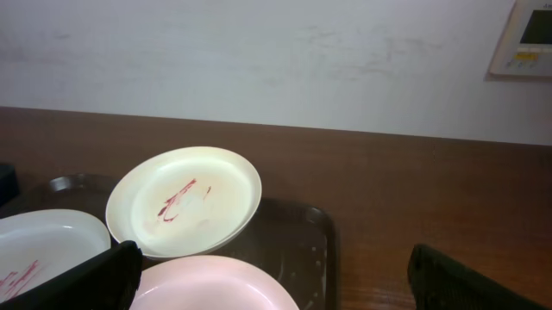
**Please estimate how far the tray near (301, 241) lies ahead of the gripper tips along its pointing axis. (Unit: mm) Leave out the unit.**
184

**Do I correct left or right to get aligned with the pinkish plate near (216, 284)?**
left

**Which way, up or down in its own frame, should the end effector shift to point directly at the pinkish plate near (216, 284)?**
down

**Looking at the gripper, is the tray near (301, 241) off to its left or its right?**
right

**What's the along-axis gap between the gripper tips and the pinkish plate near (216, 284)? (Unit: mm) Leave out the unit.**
116

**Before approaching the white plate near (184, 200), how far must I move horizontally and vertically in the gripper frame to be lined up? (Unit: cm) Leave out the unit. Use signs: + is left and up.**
11.8, -13.6

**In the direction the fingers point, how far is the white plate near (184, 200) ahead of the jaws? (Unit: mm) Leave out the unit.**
235

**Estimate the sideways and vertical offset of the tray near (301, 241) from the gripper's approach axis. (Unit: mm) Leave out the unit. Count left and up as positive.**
-31, -158

